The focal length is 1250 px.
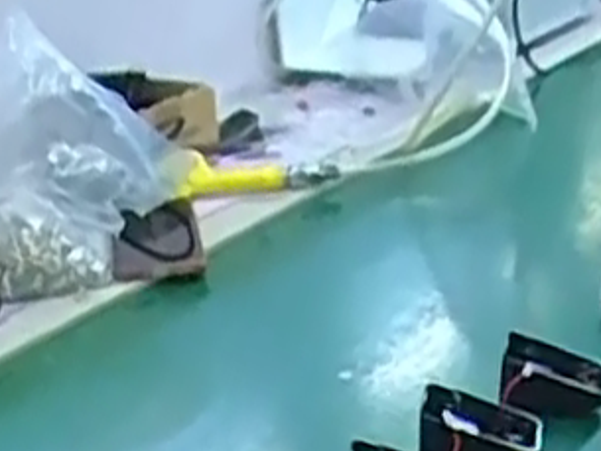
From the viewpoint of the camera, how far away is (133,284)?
3.348ft

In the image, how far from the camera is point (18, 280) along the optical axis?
99.0 centimetres

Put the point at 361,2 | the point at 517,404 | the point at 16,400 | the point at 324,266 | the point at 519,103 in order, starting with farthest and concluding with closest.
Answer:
the point at 361,2
the point at 519,103
the point at 324,266
the point at 16,400
the point at 517,404

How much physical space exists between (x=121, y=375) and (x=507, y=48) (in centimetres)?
64.1

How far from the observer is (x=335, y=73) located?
1594 millimetres

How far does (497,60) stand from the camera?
4.555ft

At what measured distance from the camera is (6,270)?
0.993m

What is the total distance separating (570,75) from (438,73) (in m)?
0.190

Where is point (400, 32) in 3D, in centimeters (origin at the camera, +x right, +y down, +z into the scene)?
(12.5, -24.3, 162.2)

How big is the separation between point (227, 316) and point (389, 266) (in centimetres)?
20.2

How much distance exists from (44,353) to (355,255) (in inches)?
13.83

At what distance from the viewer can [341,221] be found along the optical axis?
1204 mm

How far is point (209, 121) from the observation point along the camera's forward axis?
1.303 metres

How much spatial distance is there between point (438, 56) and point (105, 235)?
0.644 meters

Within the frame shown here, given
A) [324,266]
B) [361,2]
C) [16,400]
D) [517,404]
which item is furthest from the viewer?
[361,2]

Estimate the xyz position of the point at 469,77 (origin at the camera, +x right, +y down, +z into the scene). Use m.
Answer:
(0.190, -0.166, 1.454)

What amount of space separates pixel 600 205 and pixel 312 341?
301mm

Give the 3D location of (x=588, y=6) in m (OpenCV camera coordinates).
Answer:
(0.451, -0.342, 2.045)

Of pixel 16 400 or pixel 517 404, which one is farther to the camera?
pixel 16 400

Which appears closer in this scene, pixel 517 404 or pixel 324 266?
pixel 517 404

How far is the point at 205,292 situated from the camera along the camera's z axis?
1.043 meters

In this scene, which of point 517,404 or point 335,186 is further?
point 335,186

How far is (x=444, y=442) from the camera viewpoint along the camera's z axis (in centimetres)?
69.4
